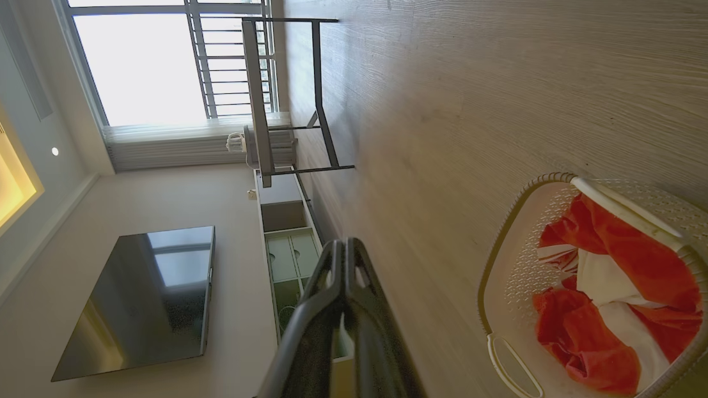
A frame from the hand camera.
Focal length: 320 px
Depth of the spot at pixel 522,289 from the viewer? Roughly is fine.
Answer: It's about 0.5 m away.
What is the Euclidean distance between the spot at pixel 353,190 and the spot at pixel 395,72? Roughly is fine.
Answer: They're about 0.7 m apart.
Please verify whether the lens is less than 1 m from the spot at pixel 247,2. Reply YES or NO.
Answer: NO.
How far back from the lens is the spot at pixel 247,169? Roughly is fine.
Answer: The depth is 3.5 m.
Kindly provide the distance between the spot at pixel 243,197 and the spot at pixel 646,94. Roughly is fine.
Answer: About 3.0 m, straight-line.
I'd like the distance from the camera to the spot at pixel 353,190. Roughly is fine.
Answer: The camera is 1.7 m from the spot at pixel 353,190.
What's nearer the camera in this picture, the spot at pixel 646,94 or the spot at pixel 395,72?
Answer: The spot at pixel 646,94, it seems.
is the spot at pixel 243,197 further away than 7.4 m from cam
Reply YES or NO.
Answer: NO.
